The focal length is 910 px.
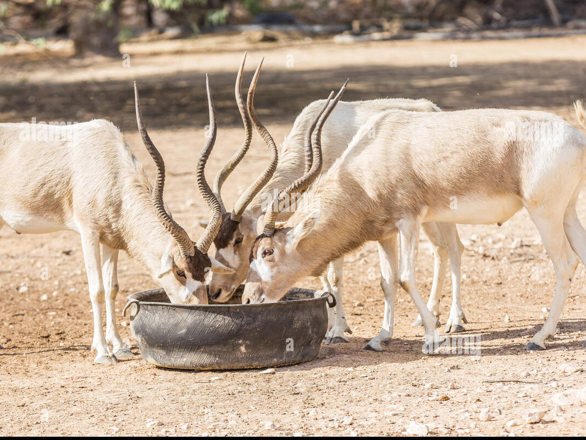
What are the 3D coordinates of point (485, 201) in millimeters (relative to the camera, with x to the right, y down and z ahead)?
(1560, -152, 7424)

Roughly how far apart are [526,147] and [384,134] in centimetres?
118

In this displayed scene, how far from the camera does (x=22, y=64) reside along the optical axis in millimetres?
24429

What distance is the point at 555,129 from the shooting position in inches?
290

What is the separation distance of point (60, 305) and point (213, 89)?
13222 millimetres

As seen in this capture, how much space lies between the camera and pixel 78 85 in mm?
23645

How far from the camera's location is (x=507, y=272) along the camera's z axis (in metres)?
10.2

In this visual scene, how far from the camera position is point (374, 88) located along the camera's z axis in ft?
68.9

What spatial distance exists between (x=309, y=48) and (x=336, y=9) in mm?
8391

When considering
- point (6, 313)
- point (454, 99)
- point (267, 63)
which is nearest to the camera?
point (6, 313)

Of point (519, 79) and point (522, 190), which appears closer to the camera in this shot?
point (522, 190)

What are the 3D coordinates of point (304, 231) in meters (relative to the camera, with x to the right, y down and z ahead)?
(0.09, 0.10, 7.50)

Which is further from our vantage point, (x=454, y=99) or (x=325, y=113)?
(x=454, y=99)

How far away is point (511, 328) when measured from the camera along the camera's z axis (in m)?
8.20

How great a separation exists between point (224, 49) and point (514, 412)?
26.3 meters

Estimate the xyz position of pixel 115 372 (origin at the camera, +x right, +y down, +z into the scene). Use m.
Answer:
(-1.41, 1.21, 7.27)

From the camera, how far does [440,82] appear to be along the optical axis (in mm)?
21777

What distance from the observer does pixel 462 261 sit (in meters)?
10.7

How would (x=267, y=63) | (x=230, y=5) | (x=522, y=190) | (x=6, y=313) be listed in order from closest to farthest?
(x=522, y=190) → (x=6, y=313) → (x=267, y=63) → (x=230, y=5)

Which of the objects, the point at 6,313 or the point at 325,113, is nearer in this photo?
the point at 325,113

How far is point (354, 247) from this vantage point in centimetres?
780

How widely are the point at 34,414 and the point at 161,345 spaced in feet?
3.70

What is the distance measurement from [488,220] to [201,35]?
2827 centimetres
